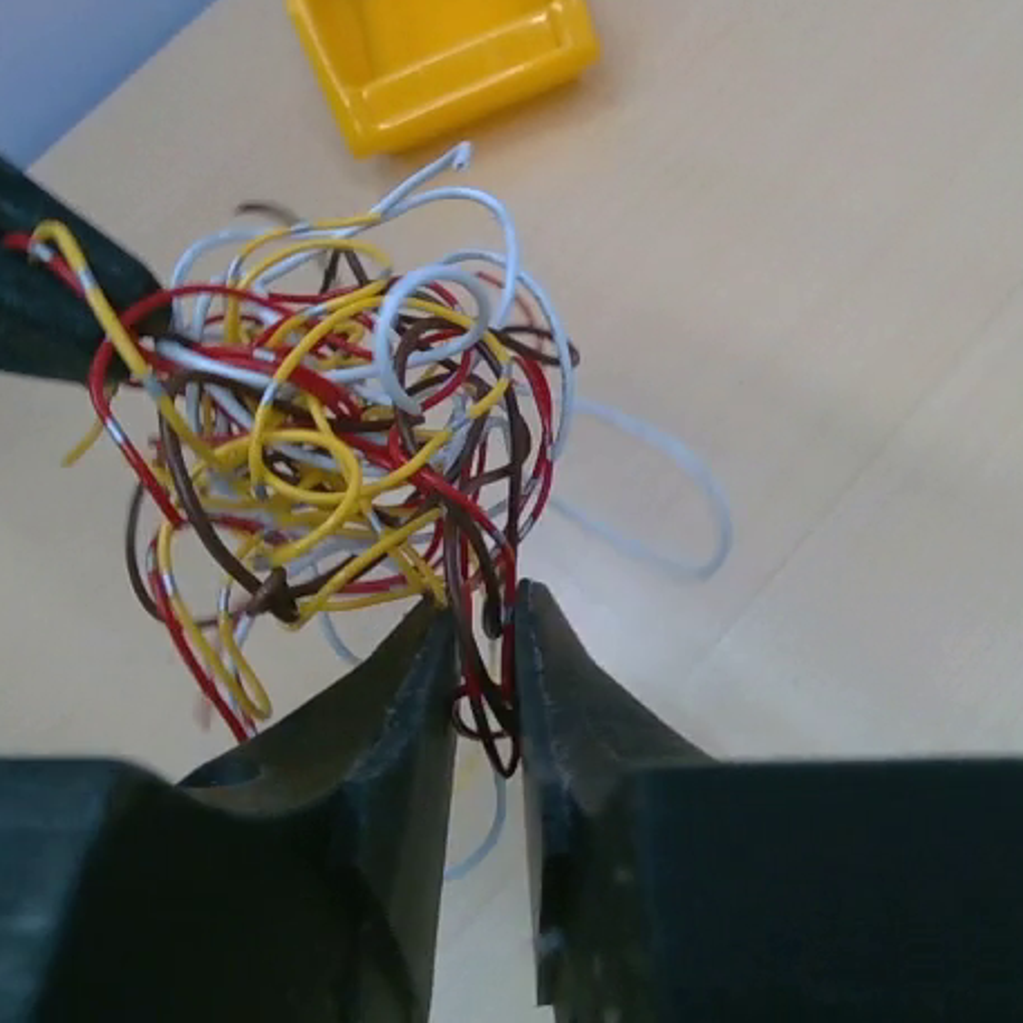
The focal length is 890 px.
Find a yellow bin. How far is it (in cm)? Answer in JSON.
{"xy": [477, 10], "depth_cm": 45.7}
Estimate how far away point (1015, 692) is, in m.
0.242
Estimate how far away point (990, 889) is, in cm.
3.1
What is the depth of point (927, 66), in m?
0.351
